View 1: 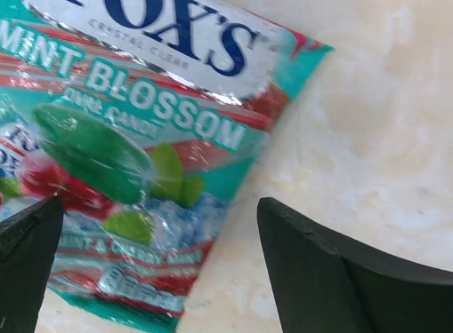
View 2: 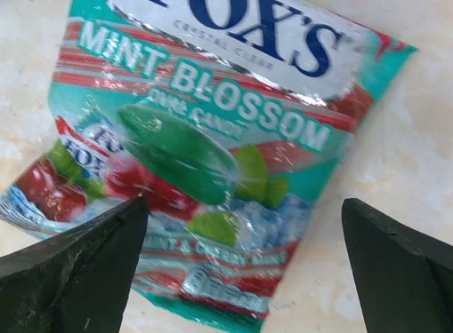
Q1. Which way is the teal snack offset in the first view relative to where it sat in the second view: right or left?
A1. left

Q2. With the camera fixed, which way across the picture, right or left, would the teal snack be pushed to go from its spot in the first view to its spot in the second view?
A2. right

